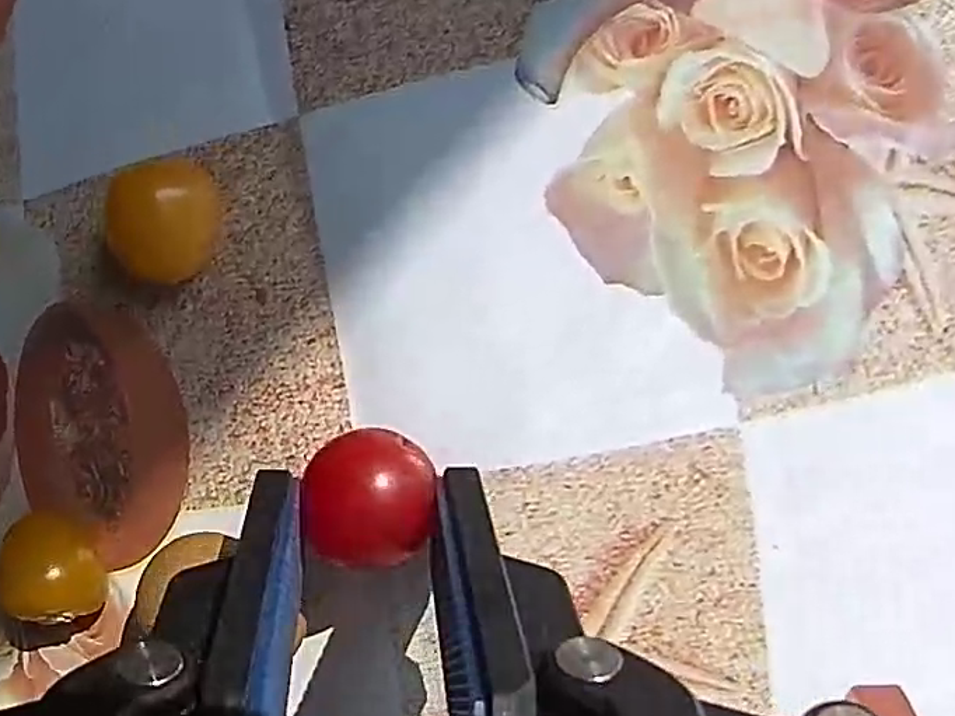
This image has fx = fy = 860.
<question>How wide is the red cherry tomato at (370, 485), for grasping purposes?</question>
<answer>18 millimetres</answer>
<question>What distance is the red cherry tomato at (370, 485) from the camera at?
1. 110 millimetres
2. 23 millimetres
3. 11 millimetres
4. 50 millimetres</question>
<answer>1.</answer>
